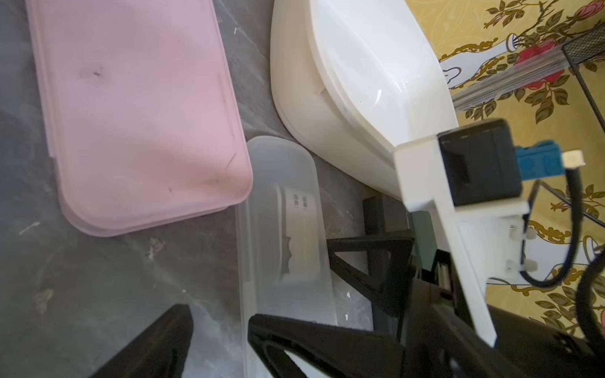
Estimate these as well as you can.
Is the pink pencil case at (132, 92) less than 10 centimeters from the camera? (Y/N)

N

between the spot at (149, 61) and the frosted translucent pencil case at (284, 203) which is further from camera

frosted translucent pencil case at (284, 203)

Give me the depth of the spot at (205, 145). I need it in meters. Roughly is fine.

0.15

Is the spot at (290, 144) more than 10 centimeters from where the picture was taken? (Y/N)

Y

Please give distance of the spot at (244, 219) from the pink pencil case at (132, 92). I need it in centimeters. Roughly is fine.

10

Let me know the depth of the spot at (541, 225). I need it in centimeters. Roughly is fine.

58

